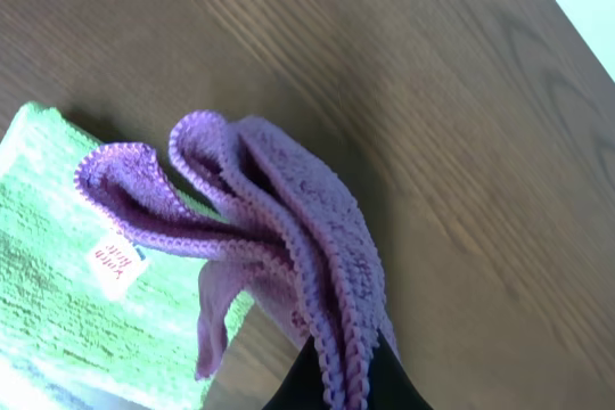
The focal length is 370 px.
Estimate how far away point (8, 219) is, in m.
0.181
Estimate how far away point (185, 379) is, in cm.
20.8
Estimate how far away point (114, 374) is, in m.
0.193
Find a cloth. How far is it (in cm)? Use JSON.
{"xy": [121, 345], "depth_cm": 19.5}
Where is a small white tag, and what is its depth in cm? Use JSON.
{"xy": [117, 263], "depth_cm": 19.4}
